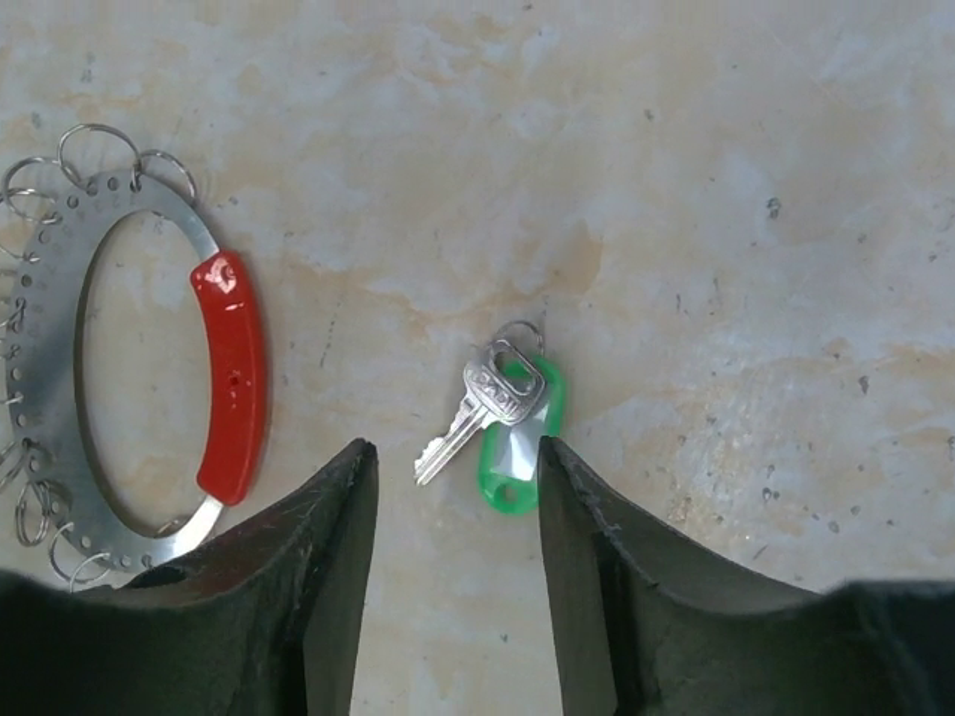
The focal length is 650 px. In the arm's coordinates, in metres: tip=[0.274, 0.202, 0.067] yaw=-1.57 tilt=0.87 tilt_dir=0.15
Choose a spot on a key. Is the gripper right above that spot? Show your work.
Key: pixel (500, 402)
Spot straight below the gripper: (492, 426)
Gap right in the image ~ 0.003 m
Gap up in the image ~ 0.008 m
Image right, in the arm's axes = (cos(yaw), sin(yaw)) = (cos(-1.57), sin(-1.57)) = (0.001, -1.000)
Image up, in the arm's axes = (-sin(yaw), cos(yaw)) = (1.000, 0.001)
Move = gap right * image right + gap up * image up = 0.003 * (0.001, -1.000) + 0.008 * (1.000, 0.001) = (0.008, -0.003) m
Goal = tip + move = (0.274, 0.202) + (0.008, -0.003) = (0.282, 0.199) m
Length of the move = sqrt(0.008**2 + (-0.003)**2) = 0.009 m
Lined up (within 0.02 m)? 0.009 < 0.02, so yes
